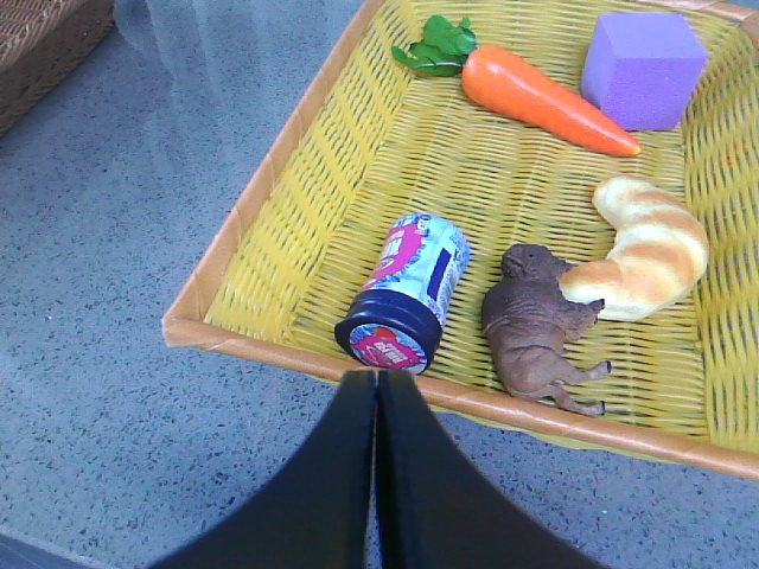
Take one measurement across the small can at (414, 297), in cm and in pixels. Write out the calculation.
Real size ≈ 4.2 cm
Opposite edges: (373, 273), (446, 315)
Size in pixels = sqrt((446 - 373)^2 + (315 - 273)^2) = 84 px
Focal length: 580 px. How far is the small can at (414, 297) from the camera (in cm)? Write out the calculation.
Depth = focal length * real size / size in pixels = 580 * 4.2 / 84 = 29.0 cm
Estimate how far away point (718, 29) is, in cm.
44.8
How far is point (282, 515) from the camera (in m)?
0.07
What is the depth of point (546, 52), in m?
0.48
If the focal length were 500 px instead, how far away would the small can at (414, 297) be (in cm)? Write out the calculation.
Depth = focal length * real size / size in pixels = 500 * 4.2 / 84 = 25.0 cm
